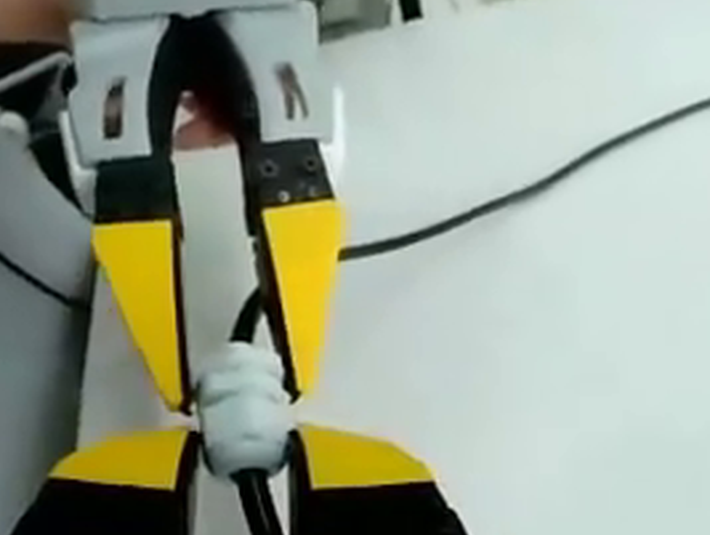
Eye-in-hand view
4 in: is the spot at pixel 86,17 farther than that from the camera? Yes.
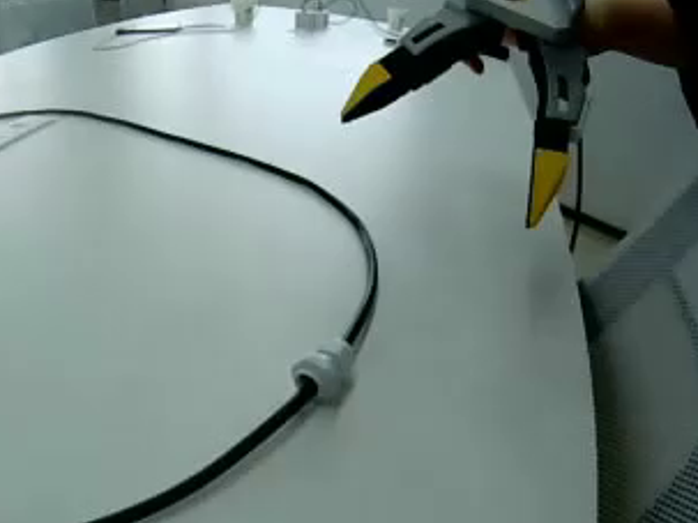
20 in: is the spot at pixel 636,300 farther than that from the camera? No.
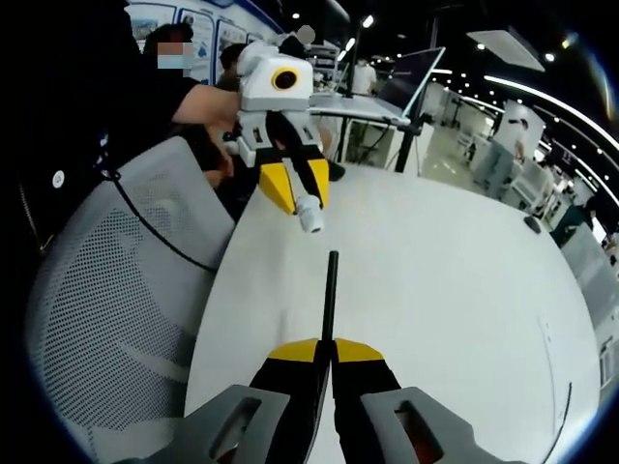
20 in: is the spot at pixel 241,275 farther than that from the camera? No.
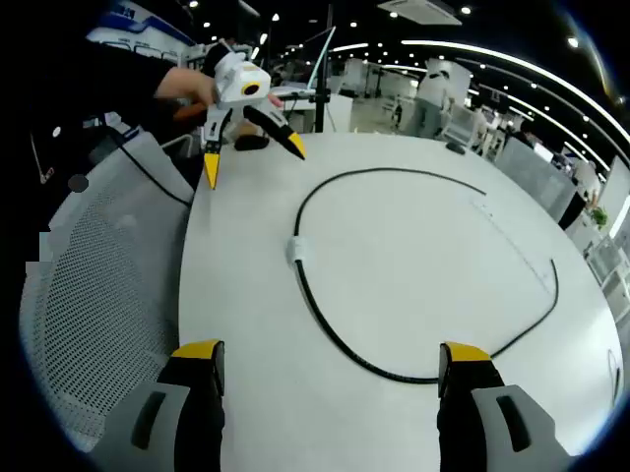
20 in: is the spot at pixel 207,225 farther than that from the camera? No.
